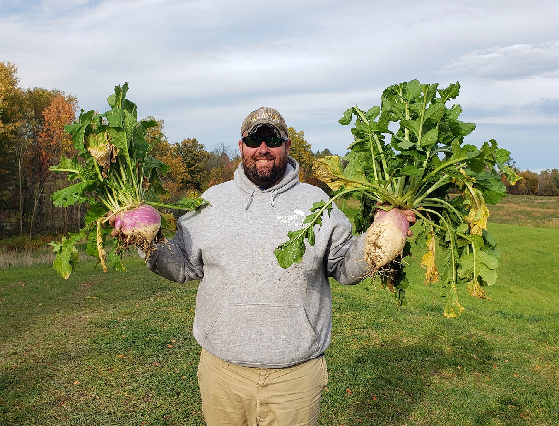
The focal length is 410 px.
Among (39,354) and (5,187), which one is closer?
(39,354)

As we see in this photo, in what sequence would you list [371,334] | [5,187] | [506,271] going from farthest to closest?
[5,187], [506,271], [371,334]

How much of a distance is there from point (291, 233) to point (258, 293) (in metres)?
0.56

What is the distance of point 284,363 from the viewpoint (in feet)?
9.62

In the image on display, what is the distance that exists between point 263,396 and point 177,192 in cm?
4134

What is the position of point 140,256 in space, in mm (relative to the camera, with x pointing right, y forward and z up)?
(-1077, 3178, -339)

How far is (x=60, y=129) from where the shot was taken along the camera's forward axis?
37.1 m

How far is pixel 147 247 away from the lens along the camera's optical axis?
3023 millimetres

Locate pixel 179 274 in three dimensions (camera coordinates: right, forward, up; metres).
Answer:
(-0.81, 3.29, -0.49)

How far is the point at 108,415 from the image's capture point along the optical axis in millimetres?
4957

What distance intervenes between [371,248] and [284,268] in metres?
0.63

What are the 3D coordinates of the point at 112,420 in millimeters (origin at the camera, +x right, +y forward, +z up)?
(-1987, 4883, -2466)

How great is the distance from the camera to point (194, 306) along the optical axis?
9.32 metres

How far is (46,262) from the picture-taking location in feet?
53.1

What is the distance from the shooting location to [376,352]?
7.00m

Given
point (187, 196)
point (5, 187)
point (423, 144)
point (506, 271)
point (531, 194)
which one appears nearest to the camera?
point (423, 144)

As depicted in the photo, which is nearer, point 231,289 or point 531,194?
point 231,289

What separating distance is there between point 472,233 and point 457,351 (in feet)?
17.3

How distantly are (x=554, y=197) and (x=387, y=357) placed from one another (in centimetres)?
6324

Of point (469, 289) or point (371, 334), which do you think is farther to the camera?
point (371, 334)

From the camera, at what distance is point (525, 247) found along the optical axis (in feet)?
68.0

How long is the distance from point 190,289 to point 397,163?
358 inches

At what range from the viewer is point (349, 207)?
36.2 metres
